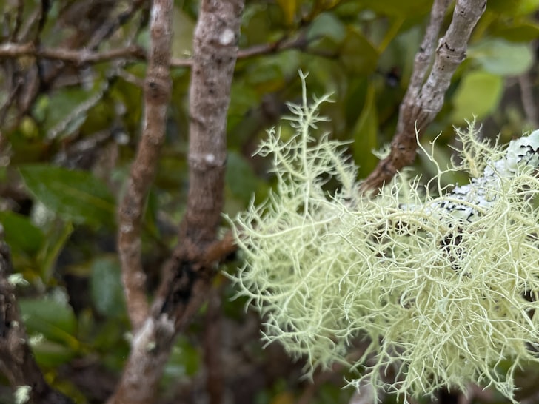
Q1. Can the hand, opened 4cm, get around the green leaf at (x=71, y=194)?
A1. yes

Q2. Tell me the distance between the camera and the small lichen clump at (x=412, y=267).
A2. 22.8cm

Q3. How far is the green leaf at (x=71, y=194) from me, looking through this camera?
A3. 29.7cm

